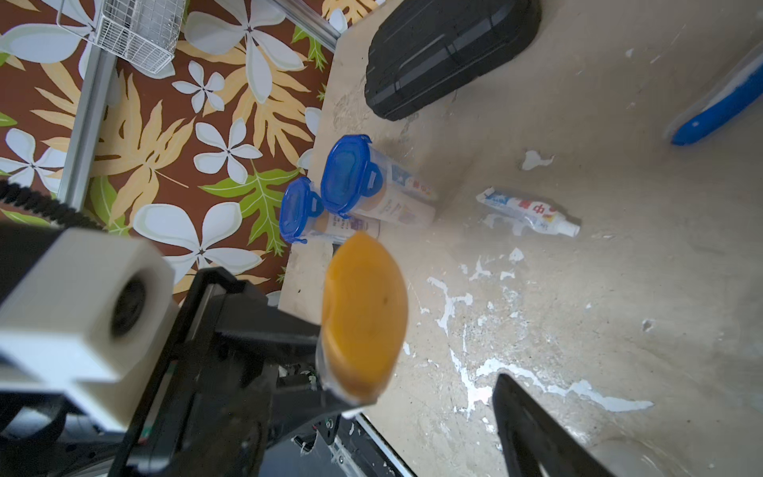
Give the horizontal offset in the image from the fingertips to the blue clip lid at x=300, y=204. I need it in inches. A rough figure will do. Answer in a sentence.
To line the gripper up with the blue clip lid at x=300, y=204, it needs to move 4 in to the left.
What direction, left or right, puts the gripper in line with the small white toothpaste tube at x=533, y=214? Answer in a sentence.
Relative to the gripper, the small white toothpaste tube at x=533, y=214 is on the right.
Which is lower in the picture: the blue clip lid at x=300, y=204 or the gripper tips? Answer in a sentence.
In the picture, the gripper tips appear lower than the blue clip lid at x=300, y=204.
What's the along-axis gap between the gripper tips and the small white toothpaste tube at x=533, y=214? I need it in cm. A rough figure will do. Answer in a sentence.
The small white toothpaste tube at x=533, y=214 lies ahead of the gripper tips, along the gripper axis, by 19 cm.
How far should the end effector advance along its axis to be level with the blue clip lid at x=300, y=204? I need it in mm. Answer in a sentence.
Along the gripper's pointing direction, the blue clip lid at x=300, y=204 lies ahead of the fingertips by 285 mm.
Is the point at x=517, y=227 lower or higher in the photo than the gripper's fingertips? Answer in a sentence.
The point at x=517, y=227 is higher in the photo.
